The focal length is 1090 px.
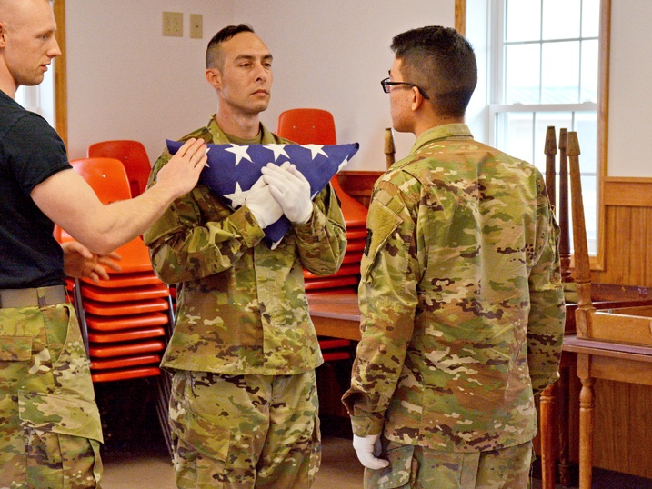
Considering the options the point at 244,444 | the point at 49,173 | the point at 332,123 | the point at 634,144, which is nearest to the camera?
the point at 49,173

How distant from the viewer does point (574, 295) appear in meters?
4.17

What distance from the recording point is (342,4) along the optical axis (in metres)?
6.16

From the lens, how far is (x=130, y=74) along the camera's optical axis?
6.44 m

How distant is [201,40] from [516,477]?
4.86 m

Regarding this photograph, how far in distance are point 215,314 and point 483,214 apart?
0.87 meters

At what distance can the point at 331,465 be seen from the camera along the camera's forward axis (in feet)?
17.4

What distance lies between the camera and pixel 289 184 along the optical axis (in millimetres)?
2802

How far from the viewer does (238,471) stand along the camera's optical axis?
9.27 ft

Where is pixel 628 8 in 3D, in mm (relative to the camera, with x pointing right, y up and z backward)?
(1364, 1063, -4891)

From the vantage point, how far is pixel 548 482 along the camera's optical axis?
3.91m

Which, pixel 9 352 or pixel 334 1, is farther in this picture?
pixel 334 1

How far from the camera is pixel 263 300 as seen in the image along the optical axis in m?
2.86

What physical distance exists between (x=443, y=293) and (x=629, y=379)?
5.31 ft

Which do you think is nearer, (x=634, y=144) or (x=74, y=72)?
(x=634, y=144)

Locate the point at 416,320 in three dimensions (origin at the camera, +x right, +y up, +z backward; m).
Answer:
(0.19, -0.16, -2.30)

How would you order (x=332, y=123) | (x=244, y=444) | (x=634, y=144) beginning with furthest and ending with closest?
(x=332, y=123)
(x=634, y=144)
(x=244, y=444)

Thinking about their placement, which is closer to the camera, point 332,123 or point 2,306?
point 2,306

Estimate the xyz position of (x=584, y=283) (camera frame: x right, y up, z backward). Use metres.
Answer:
(0.89, -0.13, -3.73)

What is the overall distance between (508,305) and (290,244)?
80 centimetres

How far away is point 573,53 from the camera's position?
212 inches

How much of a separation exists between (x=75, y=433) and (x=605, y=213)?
10.8ft

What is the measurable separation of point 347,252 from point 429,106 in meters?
3.17
